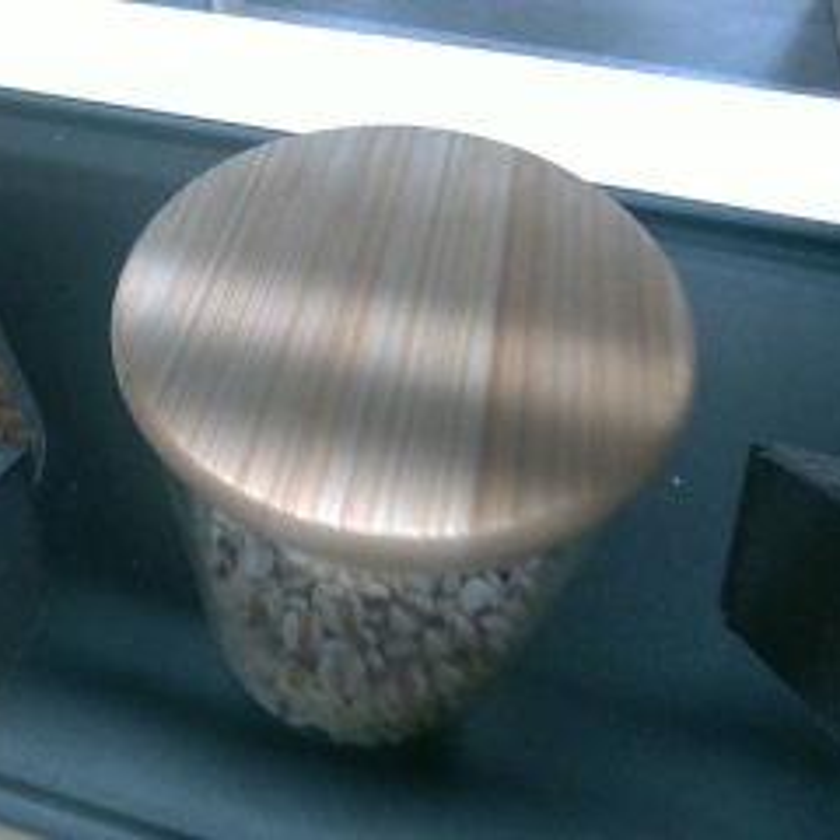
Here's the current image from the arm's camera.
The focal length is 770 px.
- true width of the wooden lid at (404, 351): 0.06 meters
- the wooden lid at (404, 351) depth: 0.08 meters
